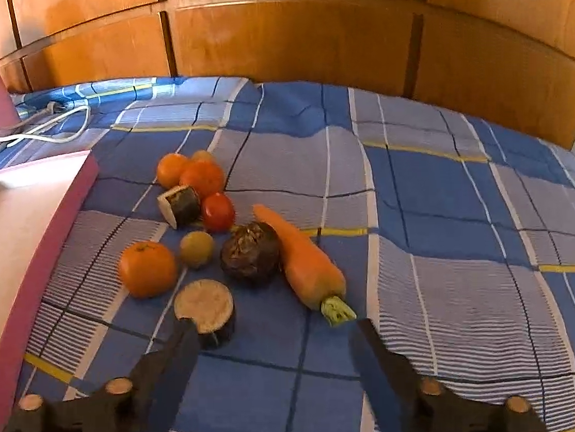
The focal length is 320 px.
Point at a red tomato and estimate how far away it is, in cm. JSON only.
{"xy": [219, 210], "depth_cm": 24.2}
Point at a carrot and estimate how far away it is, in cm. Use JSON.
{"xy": [319, 284], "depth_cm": 18.4}
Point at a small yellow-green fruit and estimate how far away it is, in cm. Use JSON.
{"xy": [196, 245], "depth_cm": 21.8}
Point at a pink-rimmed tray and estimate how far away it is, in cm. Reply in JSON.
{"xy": [21, 203], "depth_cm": 28.4}
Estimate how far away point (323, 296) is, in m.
0.183
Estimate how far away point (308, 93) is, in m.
0.405
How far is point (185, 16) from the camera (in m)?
0.399
